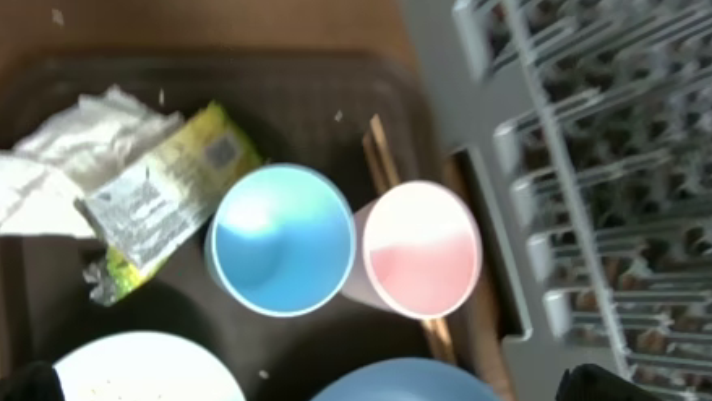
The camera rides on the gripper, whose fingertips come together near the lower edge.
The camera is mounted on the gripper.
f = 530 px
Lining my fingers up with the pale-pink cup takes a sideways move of 6.2 cm to the right.
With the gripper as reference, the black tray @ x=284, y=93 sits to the left.
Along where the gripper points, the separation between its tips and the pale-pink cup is 20.6 cm.
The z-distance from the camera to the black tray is 37.5 cm.
